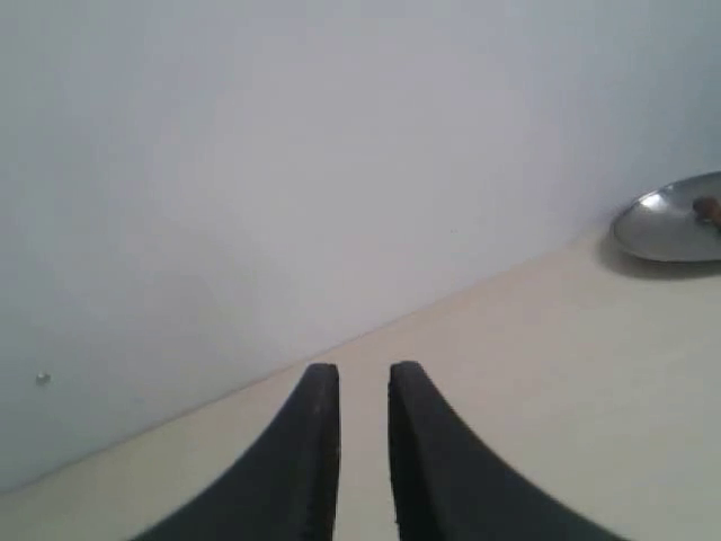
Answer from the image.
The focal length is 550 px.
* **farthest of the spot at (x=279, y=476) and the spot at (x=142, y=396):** spot at (x=142, y=396)
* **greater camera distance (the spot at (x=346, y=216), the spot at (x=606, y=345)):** spot at (x=346, y=216)
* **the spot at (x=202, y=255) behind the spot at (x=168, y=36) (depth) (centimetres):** 10.1
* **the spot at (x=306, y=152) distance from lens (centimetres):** 62.4
